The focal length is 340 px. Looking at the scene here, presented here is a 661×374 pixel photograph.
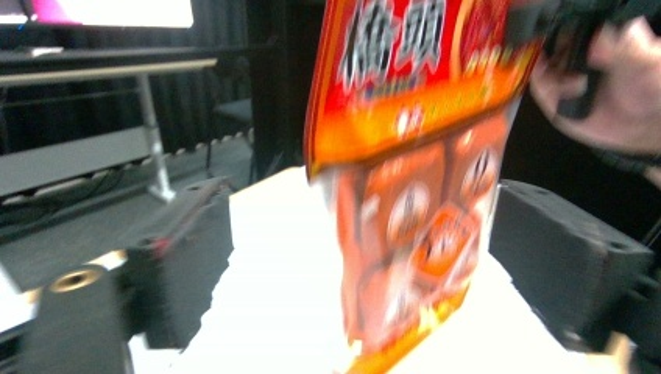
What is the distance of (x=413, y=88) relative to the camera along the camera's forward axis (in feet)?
0.54

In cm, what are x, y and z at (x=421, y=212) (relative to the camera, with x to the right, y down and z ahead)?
(5.7, 1.6, 21.4)

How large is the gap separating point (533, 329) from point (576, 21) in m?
0.30

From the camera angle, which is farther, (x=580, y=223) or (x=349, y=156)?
(x=349, y=156)

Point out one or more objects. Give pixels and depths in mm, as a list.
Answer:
- bag (413, 179): 195 mm

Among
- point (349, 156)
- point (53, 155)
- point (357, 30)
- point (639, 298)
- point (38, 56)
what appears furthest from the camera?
point (53, 155)

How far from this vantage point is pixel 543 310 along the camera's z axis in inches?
3.12

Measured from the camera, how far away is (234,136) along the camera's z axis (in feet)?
9.16

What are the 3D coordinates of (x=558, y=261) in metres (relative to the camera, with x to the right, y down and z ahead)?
(0.051, 0.017, 0.076)

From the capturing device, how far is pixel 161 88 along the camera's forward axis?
6.922ft

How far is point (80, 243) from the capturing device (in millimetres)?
1458

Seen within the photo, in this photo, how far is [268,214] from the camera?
0.54 m

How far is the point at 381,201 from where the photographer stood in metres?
0.18

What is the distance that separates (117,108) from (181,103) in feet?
1.77

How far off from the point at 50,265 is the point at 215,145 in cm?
145.6

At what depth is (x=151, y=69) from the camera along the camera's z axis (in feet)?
3.54

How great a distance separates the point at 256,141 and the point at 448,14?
1.55 meters

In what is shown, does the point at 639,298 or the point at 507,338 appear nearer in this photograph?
the point at 639,298
